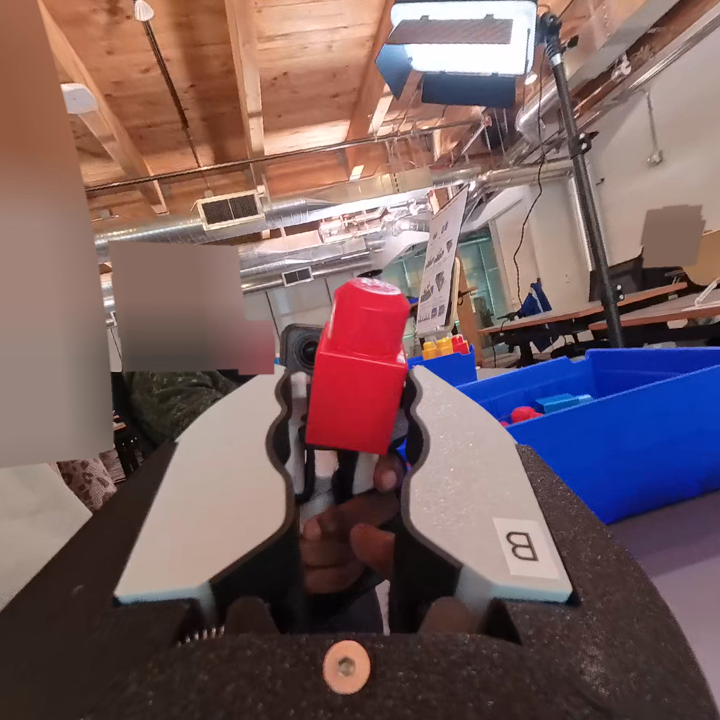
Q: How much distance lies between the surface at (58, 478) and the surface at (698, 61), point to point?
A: Estimated: 614.2 centimetres.
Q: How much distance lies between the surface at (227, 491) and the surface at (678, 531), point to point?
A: Estimated: 33.4 centimetres.
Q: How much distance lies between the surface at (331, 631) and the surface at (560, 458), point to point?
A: Estimated: 19.7 centimetres.
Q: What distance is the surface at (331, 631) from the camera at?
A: Maybe 22.6 centimetres.
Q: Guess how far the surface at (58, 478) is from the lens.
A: It's about 25.3 centimetres away.
